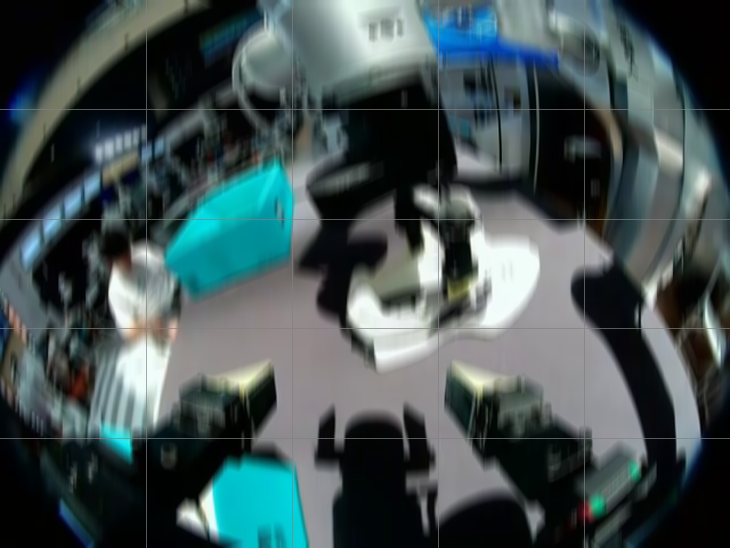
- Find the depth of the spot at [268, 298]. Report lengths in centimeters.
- 44.5 centimetres, roughly.
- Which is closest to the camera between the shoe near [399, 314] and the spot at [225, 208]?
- The shoe near [399, 314] is nearer the lens.
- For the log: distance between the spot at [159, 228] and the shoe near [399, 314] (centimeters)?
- The distance is about 196.7 centimetres.
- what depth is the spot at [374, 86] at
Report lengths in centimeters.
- Roughly 11.1 centimetres.
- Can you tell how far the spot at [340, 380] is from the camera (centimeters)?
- Around 29.8 centimetres.
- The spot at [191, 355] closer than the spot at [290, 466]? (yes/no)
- no
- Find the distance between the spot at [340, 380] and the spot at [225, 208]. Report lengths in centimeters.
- Just about 73.7 centimetres.
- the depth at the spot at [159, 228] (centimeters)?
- About 132.8 centimetres.
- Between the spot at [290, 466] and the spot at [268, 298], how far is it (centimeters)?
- It comes to 30.9 centimetres.
